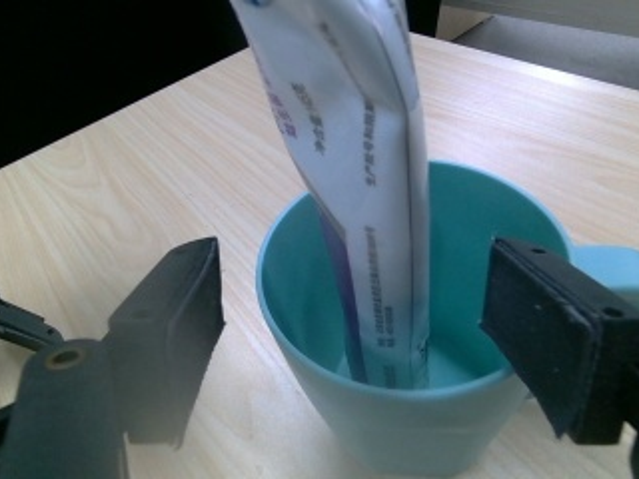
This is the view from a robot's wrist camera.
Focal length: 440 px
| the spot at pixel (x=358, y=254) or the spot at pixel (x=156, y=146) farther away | spot at pixel (x=156, y=146) |
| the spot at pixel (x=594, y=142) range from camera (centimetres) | 29.7 |
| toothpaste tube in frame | yes |
